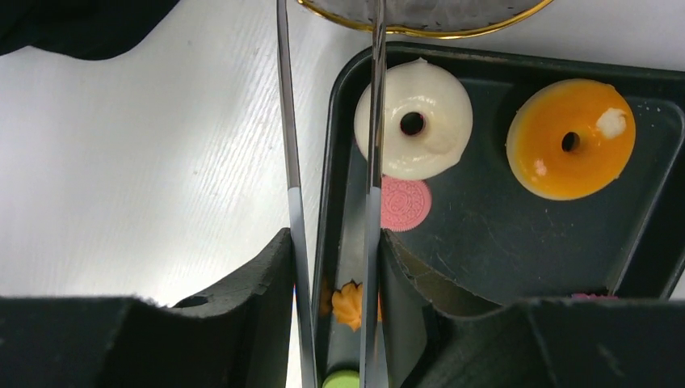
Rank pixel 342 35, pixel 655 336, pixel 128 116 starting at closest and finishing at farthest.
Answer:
pixel 655 336 < pixel 342 35 < pixel 128 116

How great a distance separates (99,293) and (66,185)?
97 mm

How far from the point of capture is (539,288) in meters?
0.266

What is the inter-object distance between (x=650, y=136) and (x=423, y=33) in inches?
6.60

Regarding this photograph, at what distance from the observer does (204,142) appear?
24.5cm

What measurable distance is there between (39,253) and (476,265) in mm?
352

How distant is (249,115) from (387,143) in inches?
3.83

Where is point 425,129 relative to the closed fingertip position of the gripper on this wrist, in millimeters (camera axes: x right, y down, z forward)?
(52, -55, 57)

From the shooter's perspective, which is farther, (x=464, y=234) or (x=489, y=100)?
(x=464, y=234)

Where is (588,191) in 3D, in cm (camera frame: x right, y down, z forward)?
(14.7, -0.2, 20.6)

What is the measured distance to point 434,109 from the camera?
0.198m

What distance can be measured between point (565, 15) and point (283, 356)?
238 millimetres

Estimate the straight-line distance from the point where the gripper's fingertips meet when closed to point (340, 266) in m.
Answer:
0.127

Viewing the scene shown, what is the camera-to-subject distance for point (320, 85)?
0.227 meters

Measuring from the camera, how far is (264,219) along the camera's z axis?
262 mm

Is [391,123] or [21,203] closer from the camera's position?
[391,123]

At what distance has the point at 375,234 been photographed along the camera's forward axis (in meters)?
0.130

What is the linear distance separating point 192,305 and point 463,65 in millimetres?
194

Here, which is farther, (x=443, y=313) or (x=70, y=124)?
(x=70, y=124)

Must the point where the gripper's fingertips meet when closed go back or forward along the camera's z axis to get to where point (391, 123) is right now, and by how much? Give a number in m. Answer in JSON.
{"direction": "forward", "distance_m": 0.053}

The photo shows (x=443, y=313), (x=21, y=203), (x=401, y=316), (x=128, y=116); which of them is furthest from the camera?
(x=21, y=203)

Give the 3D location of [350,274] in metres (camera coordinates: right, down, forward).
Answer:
(0.008, 0.062, 0.272)

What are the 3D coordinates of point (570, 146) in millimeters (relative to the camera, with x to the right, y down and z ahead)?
(137, -29, 207)

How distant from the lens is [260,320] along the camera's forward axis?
0.080m

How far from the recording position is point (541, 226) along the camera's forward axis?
0.249 meters

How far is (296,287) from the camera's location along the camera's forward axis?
0.129 metres

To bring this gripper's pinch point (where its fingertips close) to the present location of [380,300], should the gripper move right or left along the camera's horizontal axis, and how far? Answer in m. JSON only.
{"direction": "right", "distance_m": 0.018}
